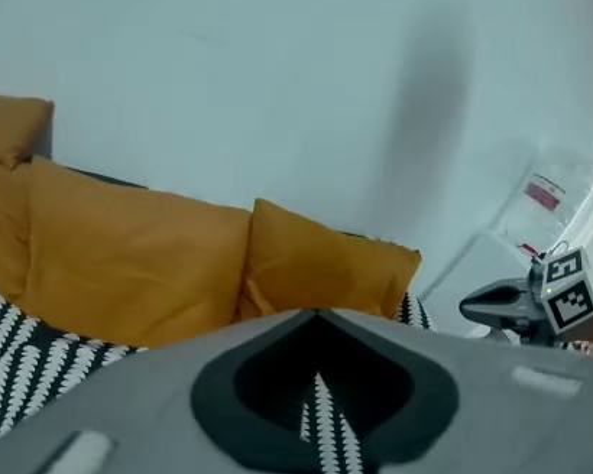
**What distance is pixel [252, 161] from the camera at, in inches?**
17.9

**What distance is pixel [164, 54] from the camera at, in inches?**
11.2

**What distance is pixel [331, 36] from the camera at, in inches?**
12.0

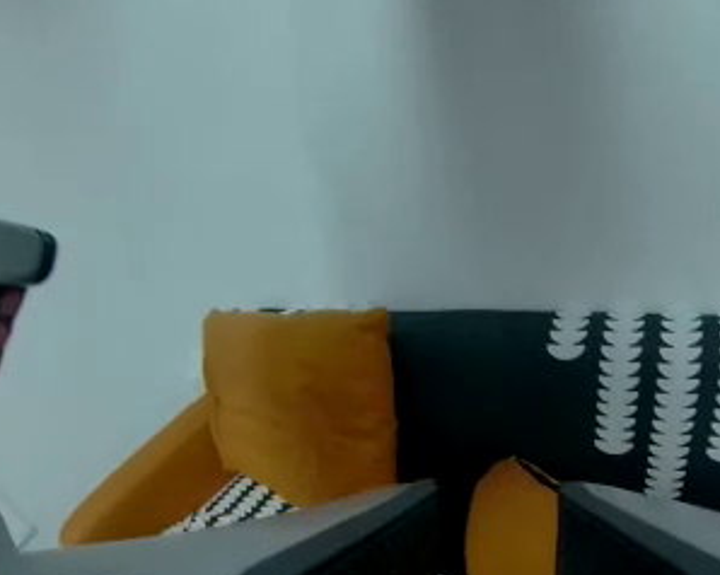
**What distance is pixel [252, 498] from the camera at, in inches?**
28.9

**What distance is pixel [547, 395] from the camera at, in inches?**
15.0

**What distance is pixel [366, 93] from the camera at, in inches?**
18.3

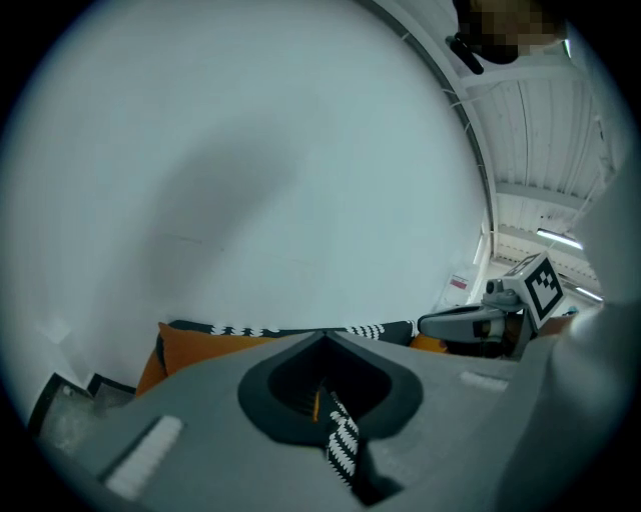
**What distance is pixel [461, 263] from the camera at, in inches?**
51.0

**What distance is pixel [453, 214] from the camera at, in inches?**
42.6

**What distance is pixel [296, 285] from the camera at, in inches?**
21.7

